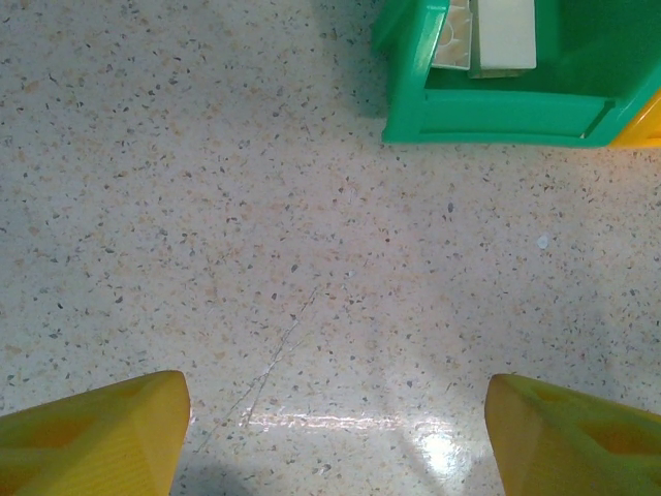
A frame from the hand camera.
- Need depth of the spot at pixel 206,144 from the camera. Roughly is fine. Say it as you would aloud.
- two hundred six millimetres
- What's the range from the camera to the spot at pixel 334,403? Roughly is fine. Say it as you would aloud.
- two hundred twenty-nine millimetres
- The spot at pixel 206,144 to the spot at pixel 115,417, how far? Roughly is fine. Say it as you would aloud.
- one hundred sixty-three millimetres
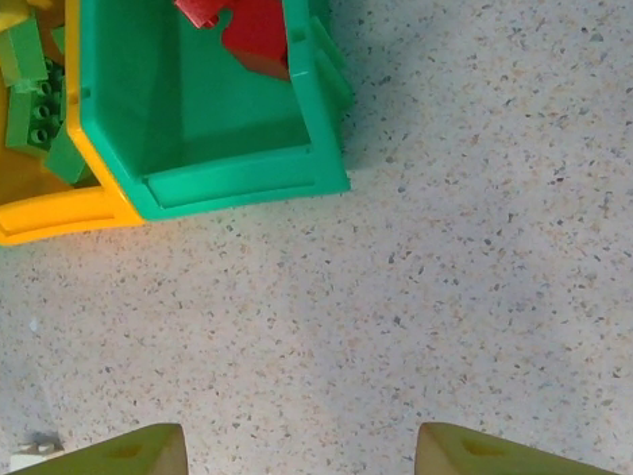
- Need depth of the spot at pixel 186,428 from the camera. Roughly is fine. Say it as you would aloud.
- three hundred six millimetres
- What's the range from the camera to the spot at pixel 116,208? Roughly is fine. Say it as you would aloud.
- two hundred ninety-two millimetres
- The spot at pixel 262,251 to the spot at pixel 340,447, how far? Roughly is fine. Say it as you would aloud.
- one hundred fourteen millimetres
